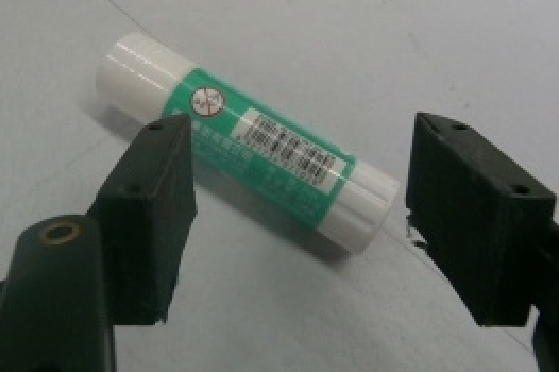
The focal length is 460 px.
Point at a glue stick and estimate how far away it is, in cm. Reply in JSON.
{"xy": [326, 186], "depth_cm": 12.9}
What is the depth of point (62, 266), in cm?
6.1
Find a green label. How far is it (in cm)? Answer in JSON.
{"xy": [285, 162], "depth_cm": 13.1}
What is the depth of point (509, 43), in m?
0.214
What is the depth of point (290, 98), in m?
0.176
